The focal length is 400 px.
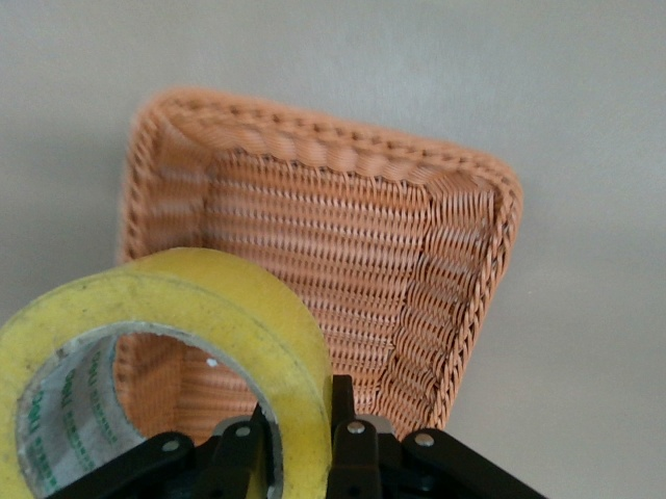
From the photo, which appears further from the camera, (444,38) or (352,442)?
(444,38)

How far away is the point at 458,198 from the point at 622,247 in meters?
0.164

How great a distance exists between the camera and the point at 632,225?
326 mm

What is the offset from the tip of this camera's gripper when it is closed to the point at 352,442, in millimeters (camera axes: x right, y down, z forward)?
(15, -7, -53)

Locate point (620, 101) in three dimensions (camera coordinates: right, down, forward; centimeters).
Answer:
(21.1, -11.1, 29.5)

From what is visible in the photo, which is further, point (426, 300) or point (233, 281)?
point (426, 300)

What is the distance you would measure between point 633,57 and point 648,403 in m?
0.312

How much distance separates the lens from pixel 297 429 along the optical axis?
11.6cm

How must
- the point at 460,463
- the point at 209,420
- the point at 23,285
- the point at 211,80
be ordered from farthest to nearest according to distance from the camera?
the point at 209,420, the point at 23,285, the point at 211,80, the point at 460,463

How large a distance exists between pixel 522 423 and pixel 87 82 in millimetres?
448

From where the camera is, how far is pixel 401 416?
32.6 centimetres

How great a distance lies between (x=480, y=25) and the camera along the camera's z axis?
0.891 feet

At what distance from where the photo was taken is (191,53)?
260 mm

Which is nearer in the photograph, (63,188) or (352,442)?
(352,442)

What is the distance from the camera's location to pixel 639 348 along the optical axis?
0.362 m

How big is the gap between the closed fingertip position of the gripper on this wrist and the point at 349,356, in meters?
0.172

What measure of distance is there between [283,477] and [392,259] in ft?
0.691

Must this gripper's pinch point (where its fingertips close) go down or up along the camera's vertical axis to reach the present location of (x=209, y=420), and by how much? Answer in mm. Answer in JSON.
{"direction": "down", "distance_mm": 83}

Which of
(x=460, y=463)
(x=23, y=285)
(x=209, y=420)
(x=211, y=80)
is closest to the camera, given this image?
(x=460, y=463)

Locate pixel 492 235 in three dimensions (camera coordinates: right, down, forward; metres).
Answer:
(0.102, -0.010, 0.261)

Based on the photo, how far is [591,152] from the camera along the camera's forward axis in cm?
30.5

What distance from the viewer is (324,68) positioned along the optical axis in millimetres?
270

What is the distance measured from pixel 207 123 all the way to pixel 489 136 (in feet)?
0.648

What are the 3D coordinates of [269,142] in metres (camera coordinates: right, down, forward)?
(-0.043, -0.070, 0.260)

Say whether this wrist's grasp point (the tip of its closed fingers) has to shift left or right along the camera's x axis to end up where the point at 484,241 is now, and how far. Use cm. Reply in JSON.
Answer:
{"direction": "right", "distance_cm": 11.0}

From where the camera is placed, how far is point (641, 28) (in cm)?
28.2

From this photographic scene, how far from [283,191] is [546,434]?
1.101 ft
